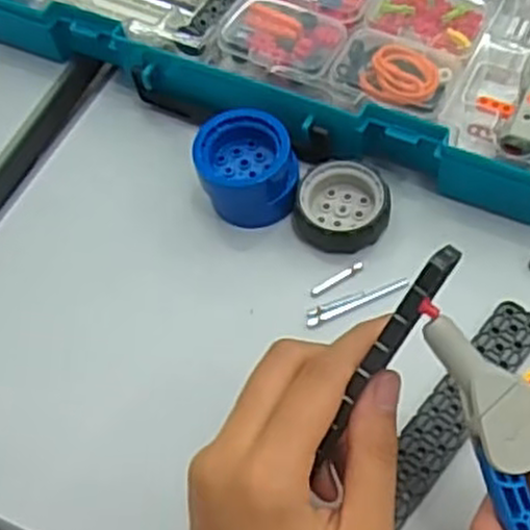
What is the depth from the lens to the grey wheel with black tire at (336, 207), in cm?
41.3
